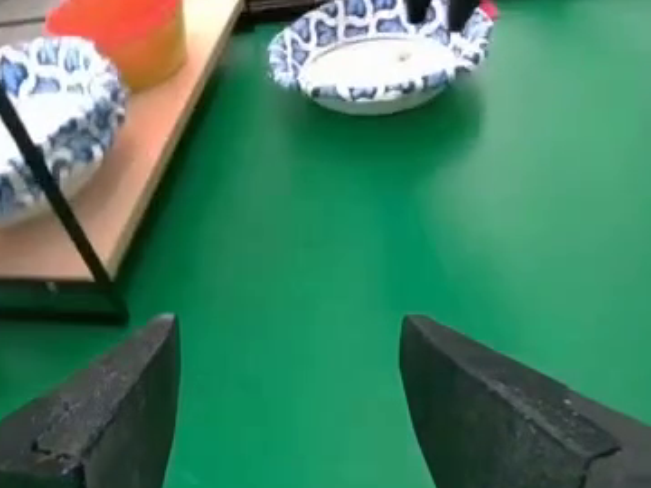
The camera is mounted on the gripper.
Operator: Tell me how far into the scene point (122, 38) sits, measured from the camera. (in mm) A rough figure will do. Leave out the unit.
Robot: 443
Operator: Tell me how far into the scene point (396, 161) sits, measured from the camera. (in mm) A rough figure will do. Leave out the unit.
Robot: 444
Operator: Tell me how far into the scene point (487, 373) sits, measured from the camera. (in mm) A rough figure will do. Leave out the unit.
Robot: 84
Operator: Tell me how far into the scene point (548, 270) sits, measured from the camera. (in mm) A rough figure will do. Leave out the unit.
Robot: 361
